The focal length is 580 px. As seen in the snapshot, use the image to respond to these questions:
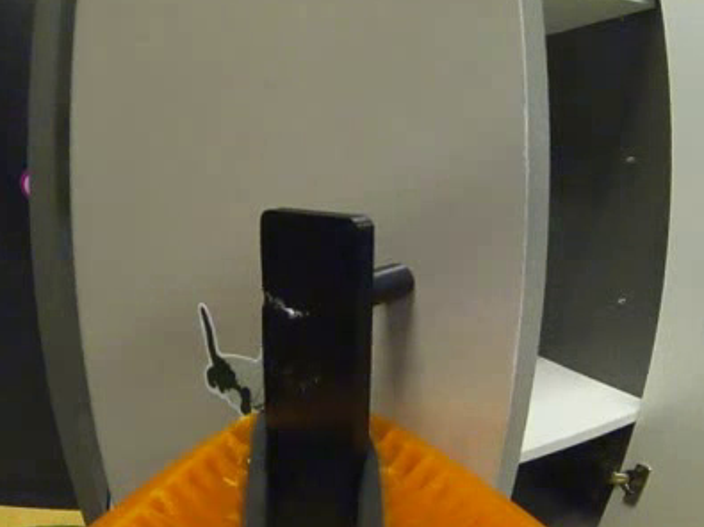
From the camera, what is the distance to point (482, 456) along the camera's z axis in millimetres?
126

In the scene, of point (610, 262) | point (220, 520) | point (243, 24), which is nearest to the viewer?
point (220, 520)

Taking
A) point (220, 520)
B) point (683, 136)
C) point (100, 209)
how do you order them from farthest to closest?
1. point (683, 136)
2. point (100, 209)
3. point (220, 520)

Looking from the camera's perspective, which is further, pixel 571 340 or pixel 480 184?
pixel 571 340

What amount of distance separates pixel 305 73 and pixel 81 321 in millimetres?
209

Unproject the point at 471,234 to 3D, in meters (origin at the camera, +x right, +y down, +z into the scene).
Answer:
(0.026, -0.007, 0.120)

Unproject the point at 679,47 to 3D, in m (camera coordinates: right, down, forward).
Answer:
(0.286, -0.192, 0.395)

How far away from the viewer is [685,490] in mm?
437

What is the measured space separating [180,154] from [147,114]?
0.104ft

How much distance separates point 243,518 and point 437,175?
9.0 centimetres

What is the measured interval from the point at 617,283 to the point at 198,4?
0.501m

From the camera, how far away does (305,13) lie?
14.0 cm

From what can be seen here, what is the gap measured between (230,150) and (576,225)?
1.657 ft

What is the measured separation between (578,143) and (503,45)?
20.08 inches

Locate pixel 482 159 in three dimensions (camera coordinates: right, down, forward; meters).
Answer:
(0.028, -0.024, 0.116)

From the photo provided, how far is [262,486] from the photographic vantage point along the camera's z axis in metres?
0.105

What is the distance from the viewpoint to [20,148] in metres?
0.594

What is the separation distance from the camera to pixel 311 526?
0.387ft

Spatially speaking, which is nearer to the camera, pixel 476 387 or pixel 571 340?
pixel 476 387

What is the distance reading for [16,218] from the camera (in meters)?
0.616

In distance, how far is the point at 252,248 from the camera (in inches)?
6.69

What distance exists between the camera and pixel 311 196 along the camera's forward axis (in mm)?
150

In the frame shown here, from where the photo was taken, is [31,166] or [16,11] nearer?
[31,166]
